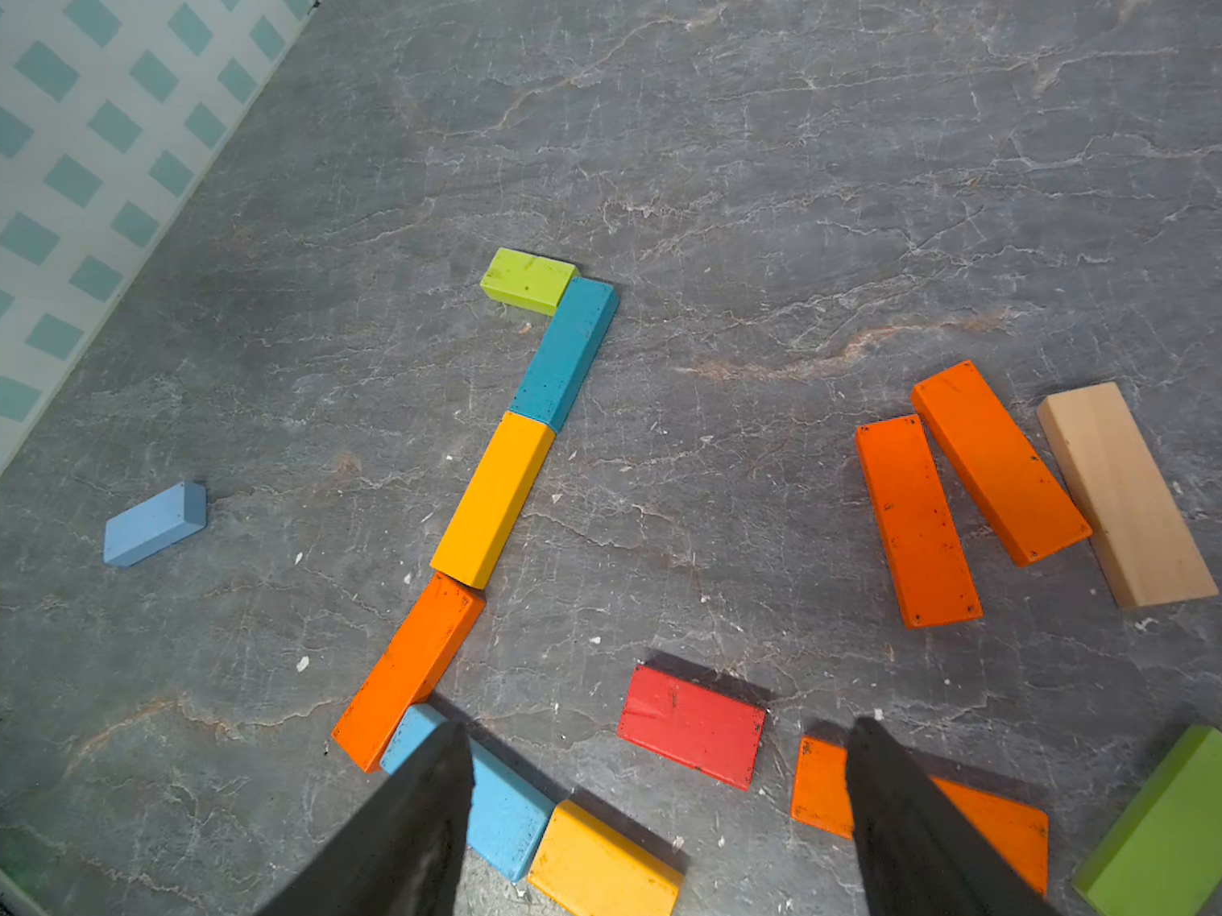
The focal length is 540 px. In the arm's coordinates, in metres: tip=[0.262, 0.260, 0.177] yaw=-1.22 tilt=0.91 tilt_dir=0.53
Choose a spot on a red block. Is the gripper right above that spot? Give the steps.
Red block: at (681, 720)
Going straight down, the gripper lands at: (742, 738)
Offset right in the picture ≈ -0.027 m
Offset up in the picture ≈ 0.007 m
Picture right, in the arm's axes = (cos(yaw), sin(yaw)) = (cos(-1.22), sin(-1.22)) = (0.344, -0.939)
Picture up, in the arm's axes = (-sin(yaw), cos(yaw)) = (0.939, 0.344)
Move = offset right × picture right + offset up × picture up = -0.027 × (0.344, -0.939) + 0.007 × (0.939, 0.344) = (-0.003, 0.028) m
Target = tip + move = (0.262, 0.260) + (-0.003, 0.028) = (0.259, 0.288) m
Length of the move = √((-0.003)² + 0.028²) = 0.028 m
Lined up (within 0.02 m)? 0.028 ≥ 0.02, so no
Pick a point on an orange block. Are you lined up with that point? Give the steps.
Orange block: at (444, 613)
Going straight down, the gripper lands at: (742, 738)
Offset right in the picture ≈ -0.152 m
Offset up in the picture ≈ 0.053 m
Picture right, in the arm's axes = (cos(yaw), sin(yaw)) = (cos(-1.22), sin(-1.22)) = (0.344, -0.939)
Picture up, in the arm's axes = (-sin(yaw), cos(yaw)) = (0.939, 0.344)
Move = offset right × picture right + offset up × picture up = -0.152 × (0.344, -0.939) + 0.053 × (0.939, 0.344) = (-0.003, 0.161) m
Target = tip + move = (0.262, 0.260) + (-0.003, 0.161) = (0.259, 0.421) m
Length of the move = √((-0.003)² + 0.161²) = 0.161 m
Lined up (within 0.02 m)? 0.161 ≥ 0.02, so no
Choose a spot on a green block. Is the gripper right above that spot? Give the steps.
Green block: at (1158, 864)
Going straight down, the gripper lands at: (742, 738)
Offset right in the picture ≈ 0.143 m
Offset up in the picture ≈ -0.035 m
Picture right, in the arm's axes = (cos(yaw), sin(yaw)) = (cos(-1.22), sin(-1.22)) = (0.344, -0.939)
Picture up, in the arm's axes = (-sin(yaw), cos(yaw)) = (0.939, 0.344)
Move = offset right × picture right + offset up × picture up = 0.143 × (0.344, -0.939) + (-0.035) × (0.939, 0.344) = (0.016, -0.146) m
Target = tip + move = (0.262, 0.260) + (0.016, -0.146) = (0.278, 0.114) m
Length of the move = √(0.016² + (-0.146)²) = 0.147 m
Lined up (within 0.02 m)? 0.147 ≥ 0.02, so no
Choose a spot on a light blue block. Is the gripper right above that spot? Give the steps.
Light blue block: at (165, 519)
Going straight down, the gripper lands at: (742, 738)
Offset right in the picture ≈ -0.361 m
Offset up in the picture ≈ 0.113 m
Picture right, in the arm's axes = (cos(yaw), sin(yaw)) = (cos(-1.22), sin(-1.22)) = (0.344, -0.939)
Picture up, in the arm's axes = (-sin(yaw), cos(yaw)) = (0.939, 0.344)
Move = offset right × picture right + offset up × picture up = -0.361 × (0.344, -0.939) + 0.113 × (0.939, 0.344) = (-0.018, 0.378) m
Target = tip + move = (0.262, 0.260) + (-0.018, 0.378) = (0.244, 0.638) m
Length of the move = √((-0.018)² + 0.378²) = 0.378 m
Lined up (within 0.02 m)? 0.378 ≥ 0.02, so no
